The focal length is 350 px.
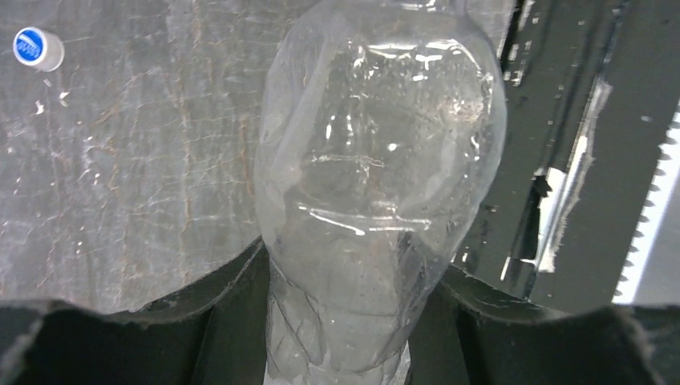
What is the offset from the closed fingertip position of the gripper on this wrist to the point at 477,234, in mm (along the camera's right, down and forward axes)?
(98, 11, 102)

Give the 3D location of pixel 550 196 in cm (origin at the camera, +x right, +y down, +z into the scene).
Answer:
(14.4, 0.2, 24.2)

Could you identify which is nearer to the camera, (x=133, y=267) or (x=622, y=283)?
(x=622, y=283)

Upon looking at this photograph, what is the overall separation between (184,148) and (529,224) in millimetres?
267

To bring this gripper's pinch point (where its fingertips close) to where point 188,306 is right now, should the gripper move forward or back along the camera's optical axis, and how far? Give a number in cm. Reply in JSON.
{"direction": "back", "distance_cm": 7.8}

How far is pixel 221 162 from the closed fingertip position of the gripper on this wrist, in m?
0.16

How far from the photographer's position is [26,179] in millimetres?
293

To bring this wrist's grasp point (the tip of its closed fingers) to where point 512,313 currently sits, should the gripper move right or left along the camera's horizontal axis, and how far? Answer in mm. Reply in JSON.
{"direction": "right", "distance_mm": 34}

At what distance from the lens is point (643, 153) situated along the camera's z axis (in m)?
0.23

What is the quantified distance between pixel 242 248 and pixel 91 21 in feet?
0.72

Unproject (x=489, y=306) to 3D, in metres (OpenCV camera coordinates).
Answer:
(0.030, 0.024, 0.072)

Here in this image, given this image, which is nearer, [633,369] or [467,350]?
[633,369]

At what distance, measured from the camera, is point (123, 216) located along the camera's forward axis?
28.5 cm

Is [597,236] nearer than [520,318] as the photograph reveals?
No

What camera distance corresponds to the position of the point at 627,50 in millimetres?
230

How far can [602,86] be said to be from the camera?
0.766 feet

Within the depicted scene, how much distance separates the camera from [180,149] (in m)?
0.28

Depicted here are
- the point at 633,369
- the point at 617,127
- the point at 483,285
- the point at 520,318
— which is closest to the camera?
the point at 633,369

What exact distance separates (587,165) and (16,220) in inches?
18.02

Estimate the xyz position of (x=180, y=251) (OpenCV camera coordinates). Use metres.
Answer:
(-0.134, 0.047, 0.280)

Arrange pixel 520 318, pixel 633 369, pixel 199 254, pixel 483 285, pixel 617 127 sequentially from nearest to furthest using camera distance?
pixel 633 369
pixel 520 318
pixel 483 285
pixel 617 127
pixel 199 254

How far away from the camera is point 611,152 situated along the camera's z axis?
0.770ft

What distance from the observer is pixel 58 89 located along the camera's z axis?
28.5cm

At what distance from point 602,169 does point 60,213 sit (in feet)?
1.39

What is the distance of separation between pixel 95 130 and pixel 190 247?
4.92 inches

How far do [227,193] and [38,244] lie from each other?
17.9cm

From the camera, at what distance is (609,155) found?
0.771 ft
